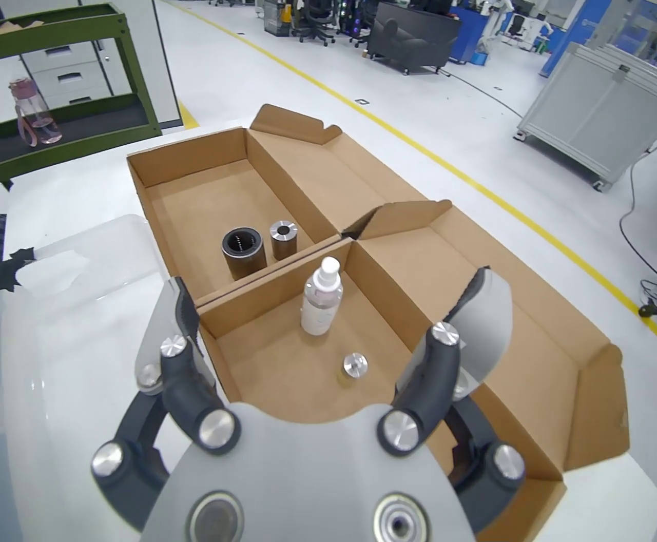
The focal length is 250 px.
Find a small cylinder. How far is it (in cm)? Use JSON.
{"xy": [283, 239], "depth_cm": 34.3}
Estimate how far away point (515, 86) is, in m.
3.810
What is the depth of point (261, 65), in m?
2.684
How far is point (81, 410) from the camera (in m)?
0.250
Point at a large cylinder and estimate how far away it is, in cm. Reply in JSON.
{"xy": [243, 253], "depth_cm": 29.7}
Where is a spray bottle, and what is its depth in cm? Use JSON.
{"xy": [319, 307], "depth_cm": 25.4}
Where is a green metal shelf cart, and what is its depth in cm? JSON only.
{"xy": [77, 31], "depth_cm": 56.5}
